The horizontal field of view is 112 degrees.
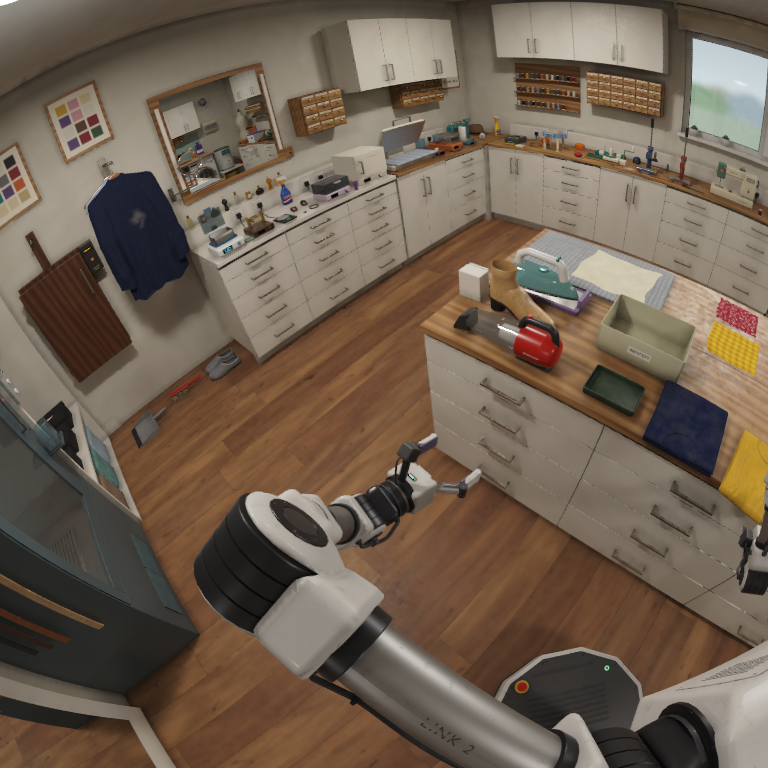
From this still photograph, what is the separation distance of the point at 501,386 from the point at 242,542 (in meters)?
1.13

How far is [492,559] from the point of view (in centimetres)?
155.2

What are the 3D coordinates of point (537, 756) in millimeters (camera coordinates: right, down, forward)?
(111, 268, 176)

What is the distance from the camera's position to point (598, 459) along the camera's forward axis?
109.6cm

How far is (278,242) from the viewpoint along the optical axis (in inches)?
91.63

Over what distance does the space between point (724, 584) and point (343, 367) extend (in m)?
2.37

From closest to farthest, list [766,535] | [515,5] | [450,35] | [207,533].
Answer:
1. [766,535]
2. [207,533]
3. [515,5]
4. [450,35]

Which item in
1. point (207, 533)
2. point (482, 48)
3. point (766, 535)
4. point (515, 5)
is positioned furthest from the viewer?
point (482, 48)

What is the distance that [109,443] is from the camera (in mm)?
2404

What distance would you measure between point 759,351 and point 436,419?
1413mm

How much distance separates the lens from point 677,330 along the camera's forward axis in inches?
41.85

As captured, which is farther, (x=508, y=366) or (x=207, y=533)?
(x=207, y=533)

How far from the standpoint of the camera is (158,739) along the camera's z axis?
41.32 inches

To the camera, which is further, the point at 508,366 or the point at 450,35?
the point at 450,35

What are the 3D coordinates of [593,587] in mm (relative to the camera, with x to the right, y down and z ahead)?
(894, 868, 1357)

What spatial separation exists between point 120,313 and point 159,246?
62.6 centimetres

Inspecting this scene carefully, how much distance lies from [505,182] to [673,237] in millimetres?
1707

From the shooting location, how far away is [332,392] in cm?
241.7

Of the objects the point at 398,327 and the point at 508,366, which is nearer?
the point at 508,366

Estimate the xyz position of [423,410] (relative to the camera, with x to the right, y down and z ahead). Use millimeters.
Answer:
(222, 149, 2204)

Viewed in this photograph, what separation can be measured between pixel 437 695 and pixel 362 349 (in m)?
2.50

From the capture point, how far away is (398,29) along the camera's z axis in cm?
223.7

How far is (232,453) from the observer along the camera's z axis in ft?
7.21
